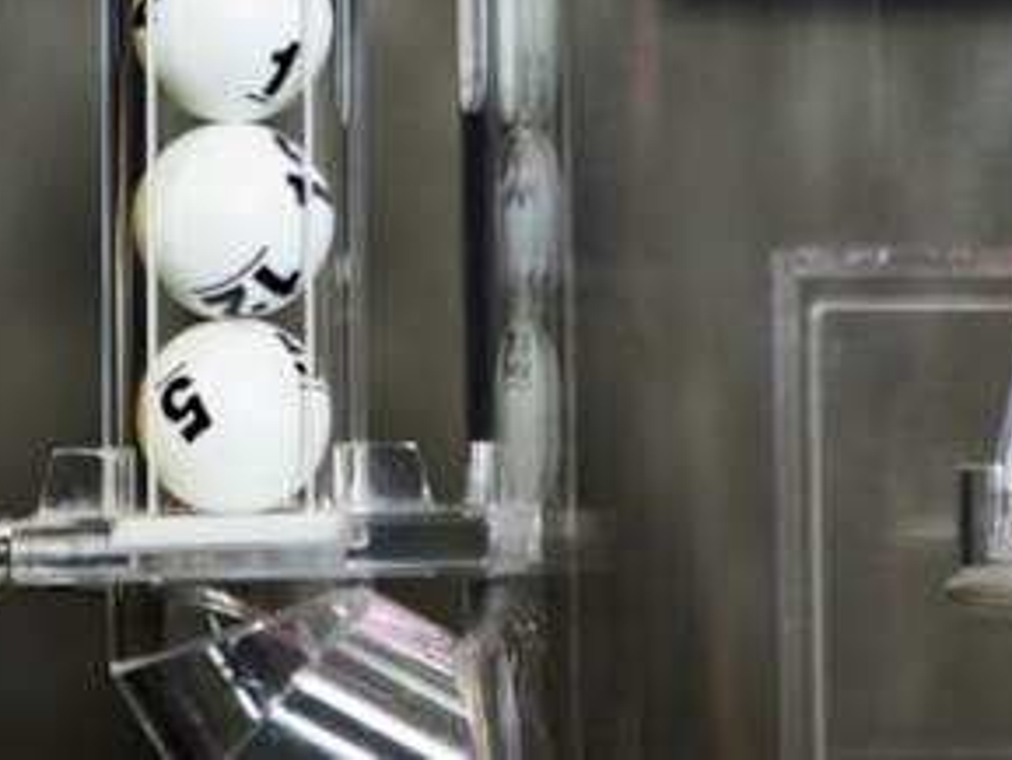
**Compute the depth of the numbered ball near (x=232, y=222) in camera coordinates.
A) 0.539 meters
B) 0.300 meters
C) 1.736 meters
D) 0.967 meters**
D

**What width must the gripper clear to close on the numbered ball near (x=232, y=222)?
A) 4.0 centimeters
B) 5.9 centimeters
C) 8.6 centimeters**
A

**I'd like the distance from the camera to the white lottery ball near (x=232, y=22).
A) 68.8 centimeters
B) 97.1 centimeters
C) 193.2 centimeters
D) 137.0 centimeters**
B

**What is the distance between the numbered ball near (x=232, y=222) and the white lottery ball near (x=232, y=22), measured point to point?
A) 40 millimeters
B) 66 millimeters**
A

